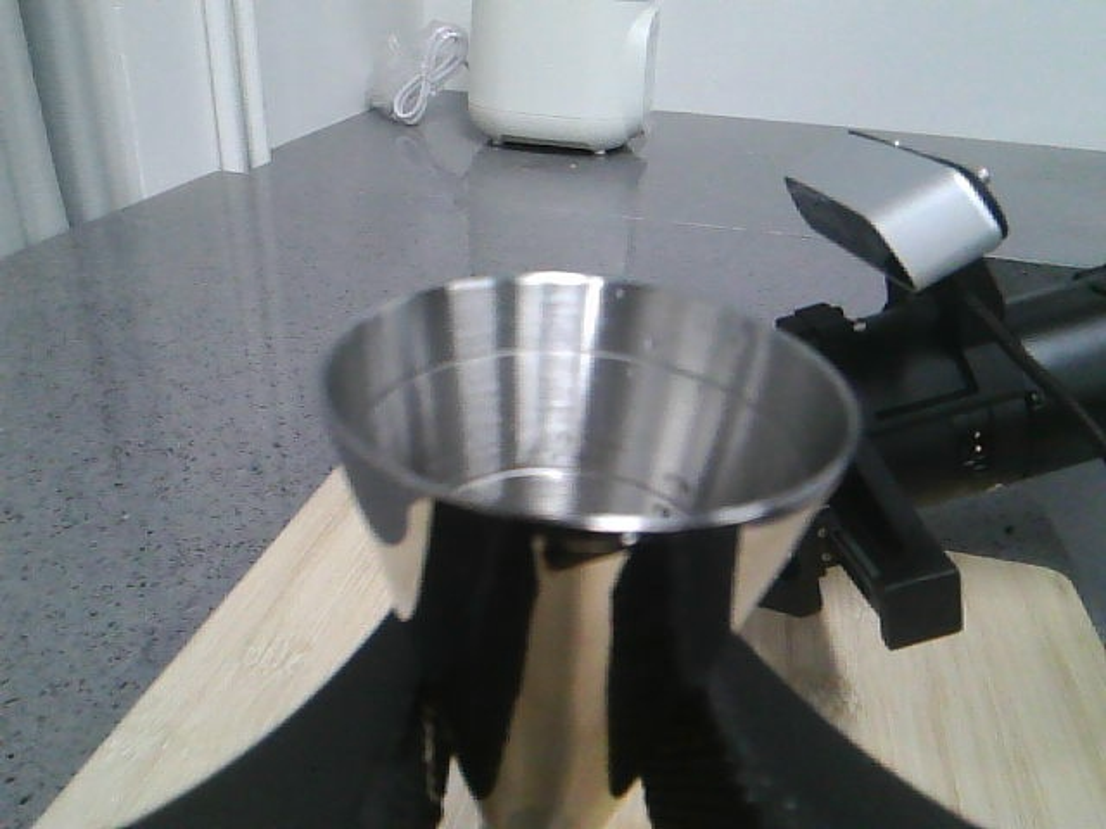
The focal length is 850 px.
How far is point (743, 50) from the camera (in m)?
1.213
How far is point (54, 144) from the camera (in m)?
0.632
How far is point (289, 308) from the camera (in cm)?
52.7
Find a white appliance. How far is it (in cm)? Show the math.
Pixel: (565, 71)
Opposite edges: (469, 77), (652, 77)
Size in pixels = 652 − 469 = 183 px
Physical size ≈ 20.6 cm
Distance from the camera = focal length × physical size / size in pixels = 850 × 20.6 / 183 = 95.7 cm
